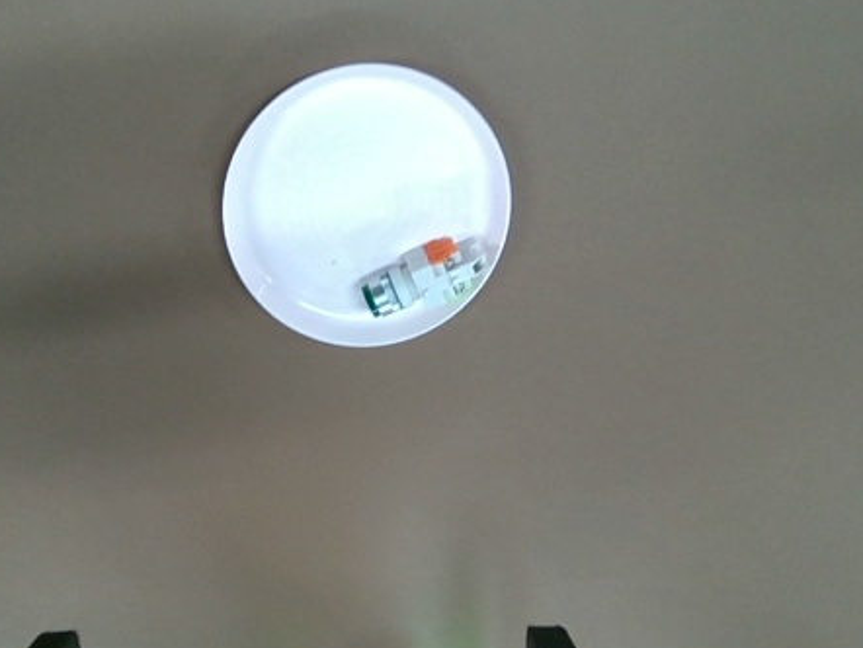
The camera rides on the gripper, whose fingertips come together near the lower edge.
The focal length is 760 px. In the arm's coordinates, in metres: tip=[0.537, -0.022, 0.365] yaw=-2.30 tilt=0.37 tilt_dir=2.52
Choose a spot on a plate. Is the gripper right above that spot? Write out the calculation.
Plate: pixel (321, 170)
Spot straight below the gripper: (306, 197)
Gap right in the image ~ 0.011 m
Gap up in the image ~ 0.018 m
Image right, in the arm's axes = (cos(yaw), sin(yaw)) = (cos(-2.30), sin(-2.30)) = (-0.666, -0.746)
Image up, in the arm's axes = (-sin(yaw), cos(yaw)) = (0.746, -0.666)
Move = gap right * image right + gap up * image up = 0.011 * (-0.666, -0.746) + 0.018 * (0.746, -0.666) = (0.006, -0.020) m
New position = tip + move = (0.537, -0.022) + (0.006, -0.020) = (0.543, -0.042) m
Length of the move = sqrt(0.006**2 + (-0.020)**2) = 0.021 m
Lined up (within 0.02 m)? 0.021 >= 0.02, so no
